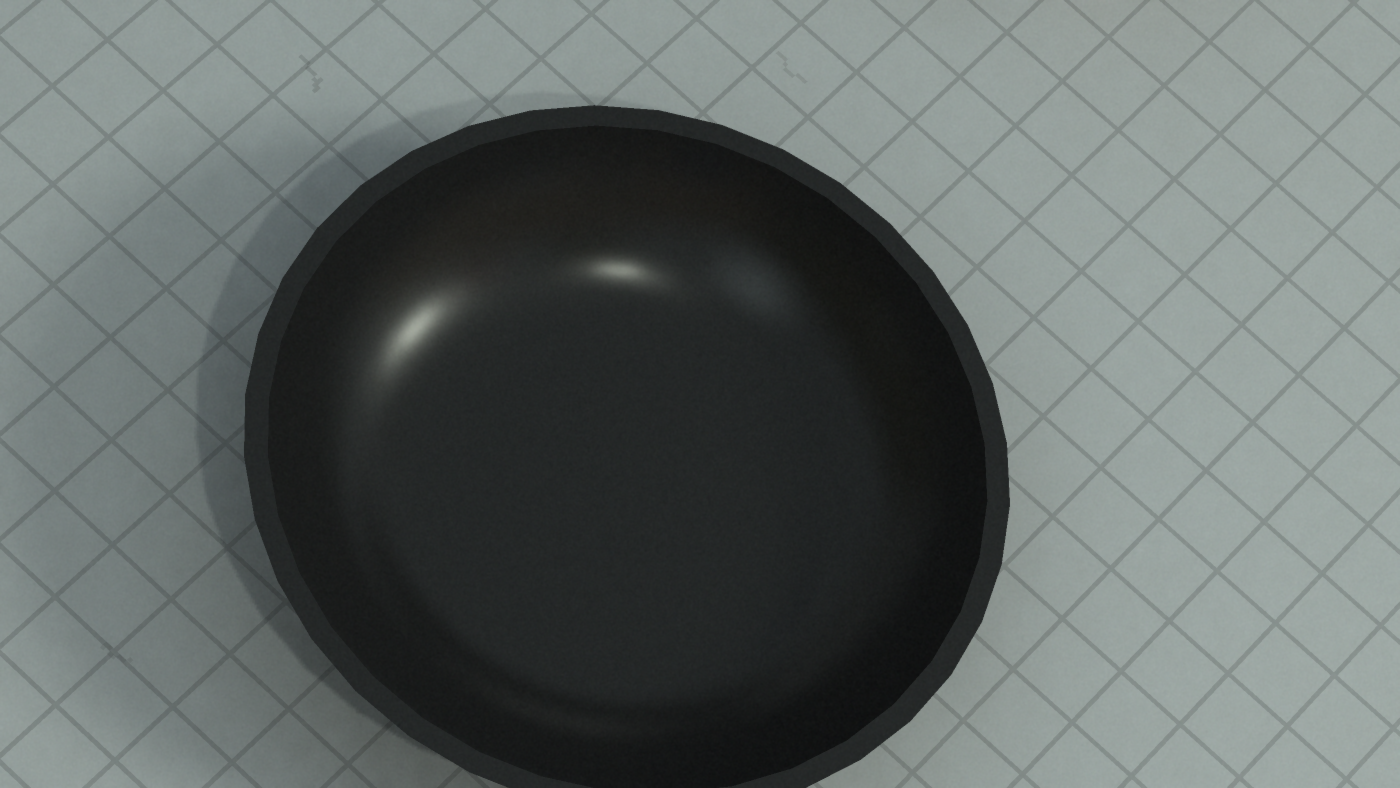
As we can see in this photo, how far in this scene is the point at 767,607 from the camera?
659 millimetres

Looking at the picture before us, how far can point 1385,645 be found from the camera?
0.68m

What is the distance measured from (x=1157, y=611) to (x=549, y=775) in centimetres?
9.3

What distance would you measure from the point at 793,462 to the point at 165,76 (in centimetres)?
9.9

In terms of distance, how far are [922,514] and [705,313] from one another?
41 millimetres

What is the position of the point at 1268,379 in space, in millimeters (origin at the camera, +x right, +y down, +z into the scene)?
(77, -2, 693)

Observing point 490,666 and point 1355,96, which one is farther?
point 1355,96

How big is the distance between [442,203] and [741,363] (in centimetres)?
4.6

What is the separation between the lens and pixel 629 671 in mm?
652

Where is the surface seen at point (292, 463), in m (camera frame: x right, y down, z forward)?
(-0.051, 0.009, 0.642)

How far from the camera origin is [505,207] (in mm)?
666

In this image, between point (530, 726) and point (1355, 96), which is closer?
point (530, 726)

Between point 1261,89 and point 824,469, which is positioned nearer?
point 824,469

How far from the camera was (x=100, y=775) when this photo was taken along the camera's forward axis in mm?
636

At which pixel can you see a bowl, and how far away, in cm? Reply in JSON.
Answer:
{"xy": [626, 456], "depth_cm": 66.4}

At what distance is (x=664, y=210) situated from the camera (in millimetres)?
671

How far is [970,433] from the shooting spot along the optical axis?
0.66 metres

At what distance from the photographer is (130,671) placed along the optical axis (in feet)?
2.11
